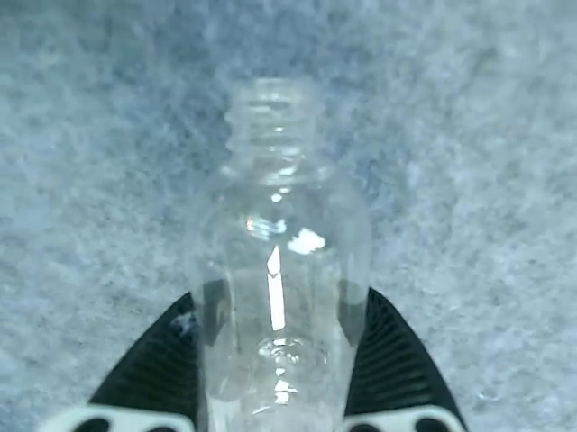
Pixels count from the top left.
**Question:** Distance from camera to point (x=98, y=282): does it exceed 8 cm? Reply YES or NO.
**Answer:** YES

**Question:** Tell me the distance from the camera to point (x=29, y=119). I need it in centimeters. No need to be exact. Use a full sentence.
**Answer:** Point (x=29, y=119) is at a depth of 11 cm.

**Question:** the depth at point (x=487, y=334)? I need it in centimeters. No need to be exact. Use a full sentence.
**Answer:** The camera sees point (x=487, y=334) at a depth of 12 cm.

**Question:** Please report the distance between the lens and point (x=436, y=392). I need it in centimeters. No need to be exact. Use a full sentence.
**Answer:** The estimated depth of point (x=436, y=392) from the camera is 8 cm.

